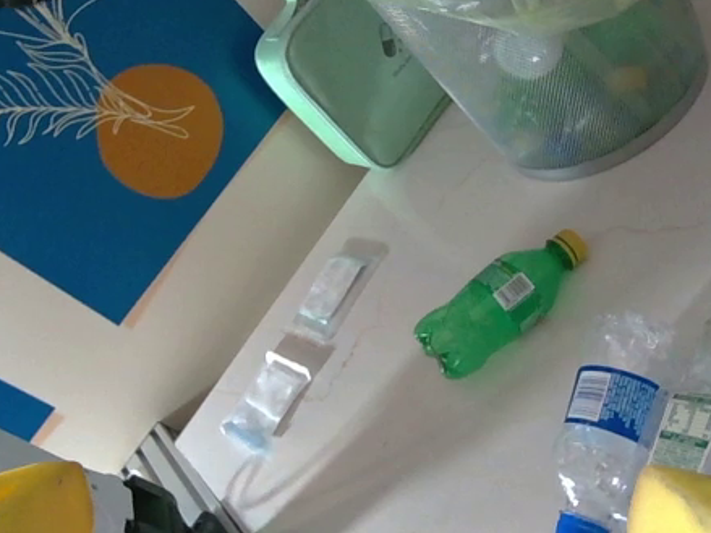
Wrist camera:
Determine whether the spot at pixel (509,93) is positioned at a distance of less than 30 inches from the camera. Yes.
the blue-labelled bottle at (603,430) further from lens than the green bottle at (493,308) No.
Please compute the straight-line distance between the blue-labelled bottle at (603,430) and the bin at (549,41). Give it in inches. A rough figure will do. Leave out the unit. 12
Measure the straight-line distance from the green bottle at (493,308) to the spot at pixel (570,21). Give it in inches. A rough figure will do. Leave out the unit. 9
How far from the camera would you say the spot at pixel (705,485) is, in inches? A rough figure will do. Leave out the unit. 3
